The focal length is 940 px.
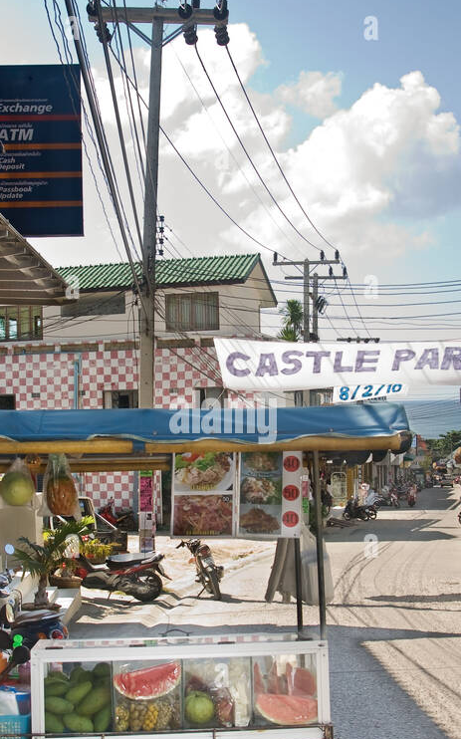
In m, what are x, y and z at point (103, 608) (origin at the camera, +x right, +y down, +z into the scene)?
(-2.17, 4.05, 15.65)

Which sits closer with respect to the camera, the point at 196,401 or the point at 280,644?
the point at 280,644

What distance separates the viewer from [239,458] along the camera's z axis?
502 cm

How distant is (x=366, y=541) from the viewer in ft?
92.8

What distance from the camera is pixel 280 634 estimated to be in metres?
5.40

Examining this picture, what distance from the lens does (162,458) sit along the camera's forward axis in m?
5.41

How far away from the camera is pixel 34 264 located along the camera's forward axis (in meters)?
12.0

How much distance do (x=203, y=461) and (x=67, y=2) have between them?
422 cm

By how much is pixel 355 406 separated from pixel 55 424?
1.50 meters

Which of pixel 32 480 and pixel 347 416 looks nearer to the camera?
pixel 347 416

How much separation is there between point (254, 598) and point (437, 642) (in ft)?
16.3

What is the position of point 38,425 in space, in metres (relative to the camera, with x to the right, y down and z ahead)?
(-0.96, 0.28, 4.68)

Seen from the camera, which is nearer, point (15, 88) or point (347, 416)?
point (347, 416)

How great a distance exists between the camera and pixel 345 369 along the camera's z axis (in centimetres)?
1902

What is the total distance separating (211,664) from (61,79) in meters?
10.1

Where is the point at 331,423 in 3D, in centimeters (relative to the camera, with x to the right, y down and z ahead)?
(50, 27, 468)

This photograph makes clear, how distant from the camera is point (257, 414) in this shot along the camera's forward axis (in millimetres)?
4721

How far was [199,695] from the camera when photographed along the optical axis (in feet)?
13.6

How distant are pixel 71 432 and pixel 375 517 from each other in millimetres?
33672

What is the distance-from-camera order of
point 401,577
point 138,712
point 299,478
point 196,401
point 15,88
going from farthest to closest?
point 196,401, point 401,577, point 15,88, point 299,478, point 138,712

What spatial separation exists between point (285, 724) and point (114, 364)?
25118mm

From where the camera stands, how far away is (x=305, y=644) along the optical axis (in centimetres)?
418

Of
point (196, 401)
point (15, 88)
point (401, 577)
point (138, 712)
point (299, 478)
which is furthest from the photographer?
point (196, 401)
